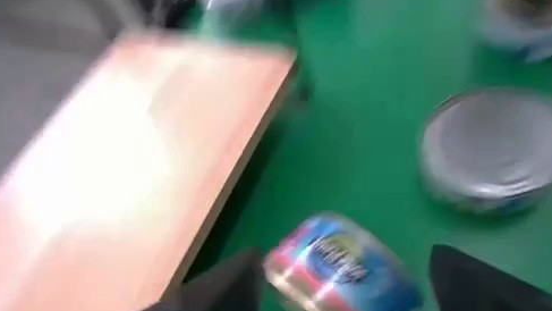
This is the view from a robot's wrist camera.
Projected onto the approach axis, the distance from the fingertips to the silver-lidded tin at pixel [500, 135] comes to 139 mm.
To center on the silver-lidded tin at pixel [500, 135], the arm must translate right.
The end-effector-frame vertical offset from the gripper line to the silver-lidded tin at pixel [500, 135] comes out to 14 mm up.
